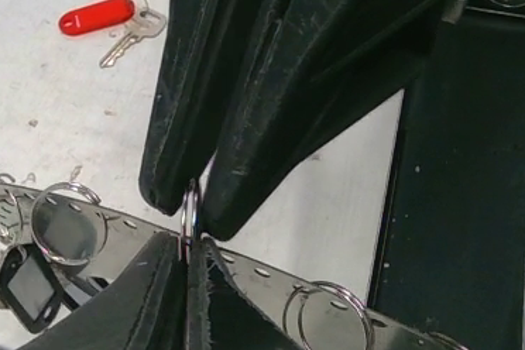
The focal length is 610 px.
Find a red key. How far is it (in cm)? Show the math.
Position in the image: (107, 13)
Edge pixels: (60, 26), (135, 5)
Size in the image = sqrt((135 - 60)^2 + (26 - 5)^2) = 78 px
Actual size ≈ 4.9 cm
Distance from the camera = focal length * actual size / size in the image = 610 * 4.9 / 78 = 38.3 cm
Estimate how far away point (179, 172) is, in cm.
13.8
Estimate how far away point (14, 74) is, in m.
0.364
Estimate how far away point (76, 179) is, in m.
0.319
